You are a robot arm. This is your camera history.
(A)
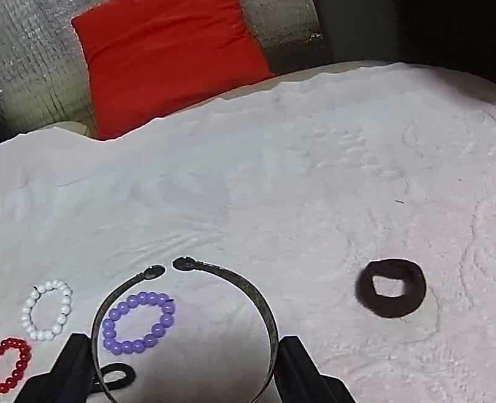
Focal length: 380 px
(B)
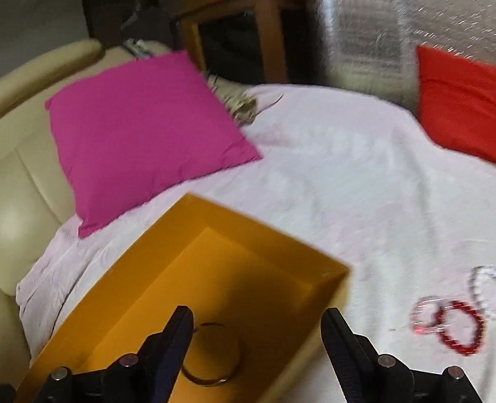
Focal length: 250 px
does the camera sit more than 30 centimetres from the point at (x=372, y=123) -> yes
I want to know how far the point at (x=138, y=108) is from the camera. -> I'd say 44.8 centimetres.
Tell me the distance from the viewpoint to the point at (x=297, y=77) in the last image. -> It's 88.2 centimetres away.
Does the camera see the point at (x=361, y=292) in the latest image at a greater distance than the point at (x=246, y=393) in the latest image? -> yes
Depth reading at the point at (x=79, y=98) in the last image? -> That's 42.6 centimetres.
